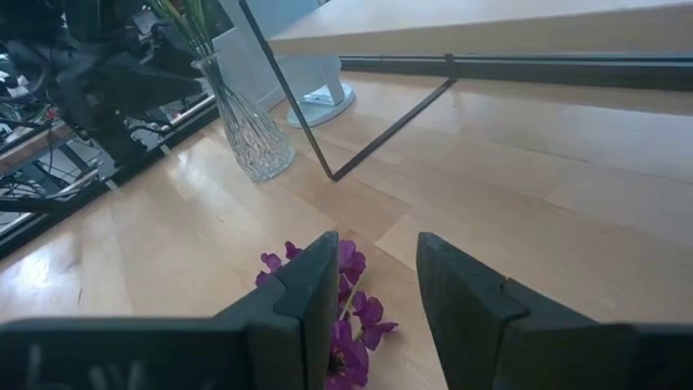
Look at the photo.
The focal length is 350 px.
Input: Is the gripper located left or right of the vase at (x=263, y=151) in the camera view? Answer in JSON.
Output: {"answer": "right"}
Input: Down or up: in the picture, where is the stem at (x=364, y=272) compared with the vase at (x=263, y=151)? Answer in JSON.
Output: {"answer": "down"}
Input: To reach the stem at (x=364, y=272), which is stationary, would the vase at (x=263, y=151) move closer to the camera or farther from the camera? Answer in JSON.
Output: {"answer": "closer"}
